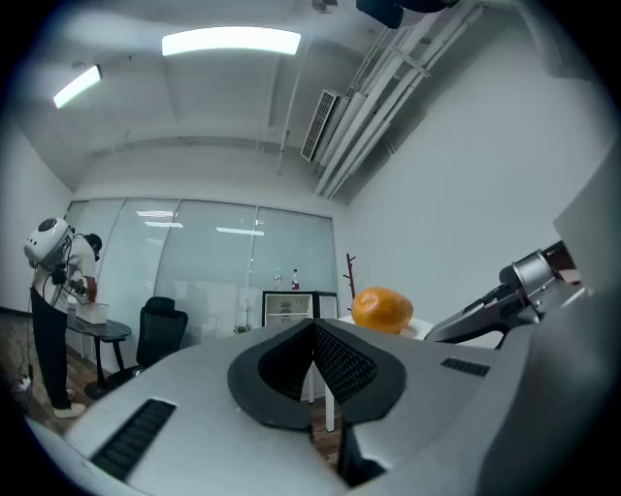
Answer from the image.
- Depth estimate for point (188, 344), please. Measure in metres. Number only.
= 1.063
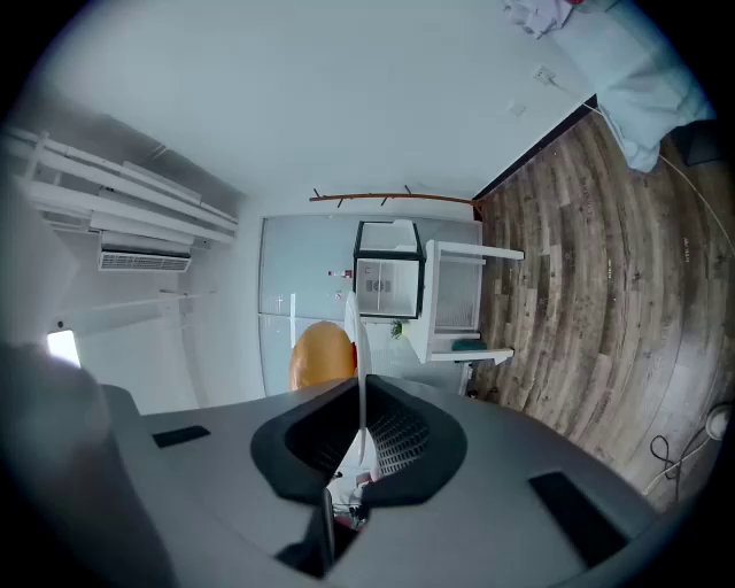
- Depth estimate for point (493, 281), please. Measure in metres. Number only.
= 1.368
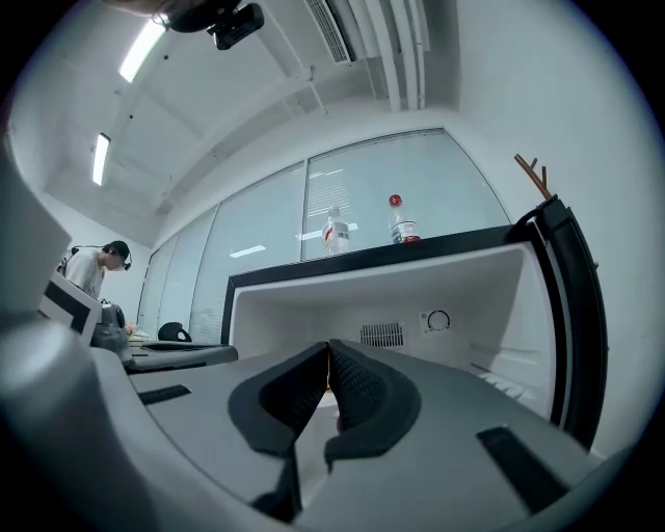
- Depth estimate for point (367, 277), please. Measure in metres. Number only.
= 0.151
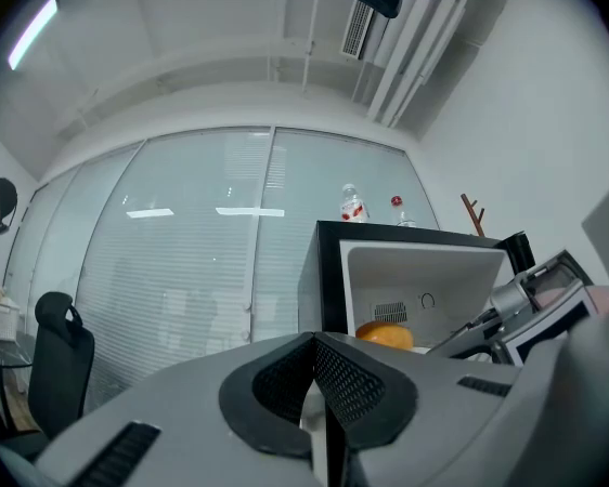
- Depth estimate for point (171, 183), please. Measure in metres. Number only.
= 0.776
